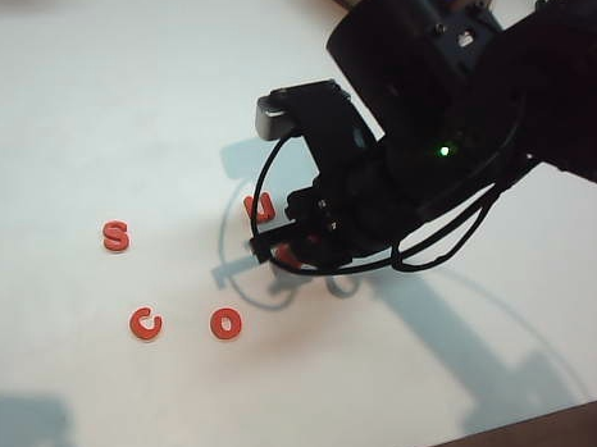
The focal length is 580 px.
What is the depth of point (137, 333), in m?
0.438
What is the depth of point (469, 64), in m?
0.276
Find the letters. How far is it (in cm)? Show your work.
Pixel: (145, 323)
Opposite edges: (134, 312), (156, 335)
Apparent span = √((156 - 134)² + (335 - 312)²) = 32 px
Real span ≈ 2.5 cm
Depth = focal length · real span / apparent span = 580 · 2.5 / 32 = 45.3 cm
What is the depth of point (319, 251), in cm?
38.7
